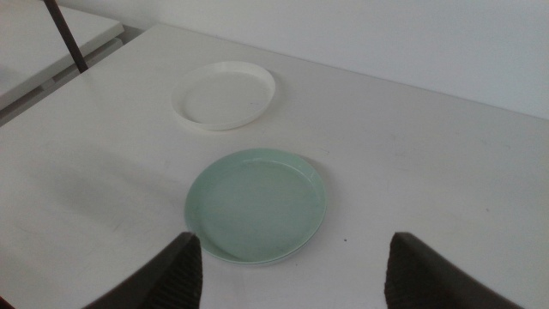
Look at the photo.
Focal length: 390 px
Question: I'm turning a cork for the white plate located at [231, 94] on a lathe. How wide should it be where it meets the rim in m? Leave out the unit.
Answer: 0.17

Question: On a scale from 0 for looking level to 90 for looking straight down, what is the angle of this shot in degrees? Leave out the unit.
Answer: 45

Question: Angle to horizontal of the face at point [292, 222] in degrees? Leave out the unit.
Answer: 1

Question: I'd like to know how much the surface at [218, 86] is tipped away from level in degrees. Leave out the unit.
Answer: 1

